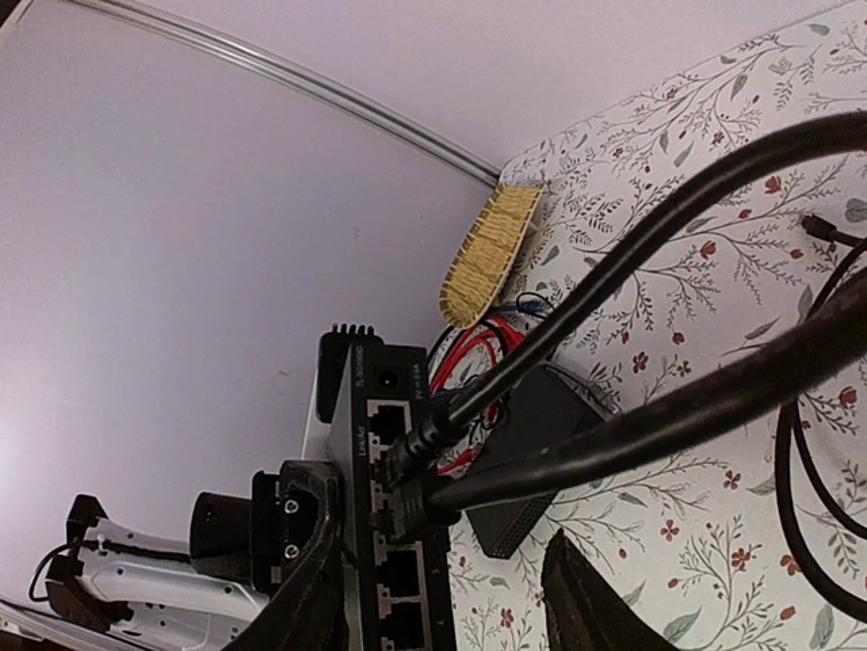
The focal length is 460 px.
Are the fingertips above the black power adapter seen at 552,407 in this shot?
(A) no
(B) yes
(A)

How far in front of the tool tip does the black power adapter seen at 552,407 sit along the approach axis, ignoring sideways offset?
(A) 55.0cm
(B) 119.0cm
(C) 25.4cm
(C)

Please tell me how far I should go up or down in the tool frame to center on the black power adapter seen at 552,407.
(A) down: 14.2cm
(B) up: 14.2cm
(A)

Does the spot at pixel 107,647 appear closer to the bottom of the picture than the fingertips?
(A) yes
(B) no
(A)

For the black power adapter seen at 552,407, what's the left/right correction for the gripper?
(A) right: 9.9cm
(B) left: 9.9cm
(A)

